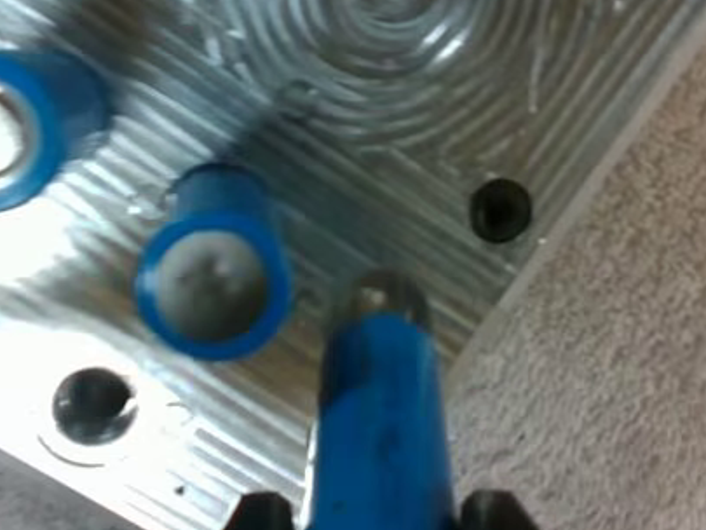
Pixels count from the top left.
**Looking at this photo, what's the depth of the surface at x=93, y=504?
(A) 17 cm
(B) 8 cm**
(A) 17 cm

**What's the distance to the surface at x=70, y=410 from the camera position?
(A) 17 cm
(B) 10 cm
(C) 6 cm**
(A) 17 cm

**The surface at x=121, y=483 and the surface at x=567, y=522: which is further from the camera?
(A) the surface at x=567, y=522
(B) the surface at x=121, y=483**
(A) the surface at x=567, y=522

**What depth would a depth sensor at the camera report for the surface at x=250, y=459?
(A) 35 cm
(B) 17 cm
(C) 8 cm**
(B) 17 cm

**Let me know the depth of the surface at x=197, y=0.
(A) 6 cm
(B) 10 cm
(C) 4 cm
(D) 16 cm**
(D) 16 cm

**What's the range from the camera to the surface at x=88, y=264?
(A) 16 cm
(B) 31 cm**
(A) 16 cm

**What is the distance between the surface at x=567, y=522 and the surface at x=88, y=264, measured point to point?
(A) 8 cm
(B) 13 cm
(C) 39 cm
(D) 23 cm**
(B) 13 cm

